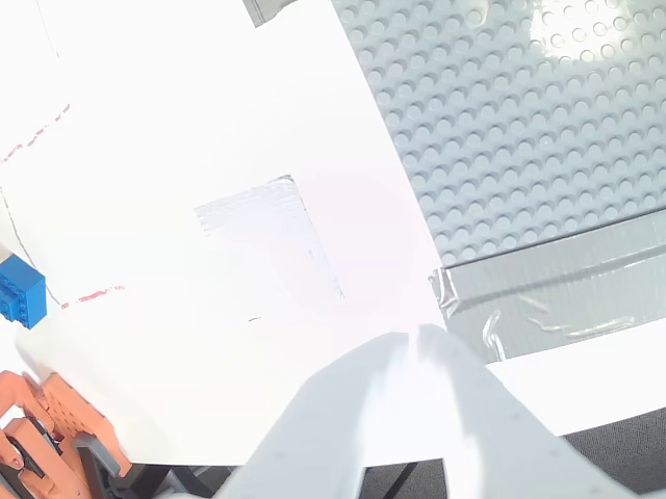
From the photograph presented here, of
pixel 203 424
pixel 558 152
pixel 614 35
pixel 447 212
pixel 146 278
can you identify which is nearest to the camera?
pixel 614 35

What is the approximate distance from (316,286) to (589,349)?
0.392 ft

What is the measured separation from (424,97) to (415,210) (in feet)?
0.143

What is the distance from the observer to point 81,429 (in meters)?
0.323

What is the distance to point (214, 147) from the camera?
224mm

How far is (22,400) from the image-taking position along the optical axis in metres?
0.314

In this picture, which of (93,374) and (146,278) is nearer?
(146,278)

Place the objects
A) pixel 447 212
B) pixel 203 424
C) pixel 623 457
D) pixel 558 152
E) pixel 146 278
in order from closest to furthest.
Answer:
pixel 558 152, pixel 447 212, pixel 146 278, pixel 203 424, pixel 623 457

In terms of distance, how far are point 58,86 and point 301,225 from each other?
0.143 m

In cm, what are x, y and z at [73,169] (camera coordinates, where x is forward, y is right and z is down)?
(24.9, -14.7, -2.9)

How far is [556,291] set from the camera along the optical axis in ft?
0.692

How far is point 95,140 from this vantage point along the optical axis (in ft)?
0.782

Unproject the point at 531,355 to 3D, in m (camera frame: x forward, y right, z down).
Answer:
(0.226, 0.070, 0.053)

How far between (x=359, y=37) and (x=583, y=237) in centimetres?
10.9

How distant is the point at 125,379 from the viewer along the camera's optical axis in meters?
0.304

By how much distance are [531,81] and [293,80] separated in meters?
0.086

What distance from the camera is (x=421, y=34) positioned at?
0.185 meters

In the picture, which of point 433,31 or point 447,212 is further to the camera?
point 447,212

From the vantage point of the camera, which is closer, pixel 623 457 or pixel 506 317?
pixel 506 317

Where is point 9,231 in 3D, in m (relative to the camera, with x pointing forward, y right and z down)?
(0.285, -0.221, 0.002)

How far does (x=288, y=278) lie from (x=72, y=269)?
5.41 inches

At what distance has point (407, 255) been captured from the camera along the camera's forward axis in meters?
0.222

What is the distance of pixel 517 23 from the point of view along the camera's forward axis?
17.4 centimetres
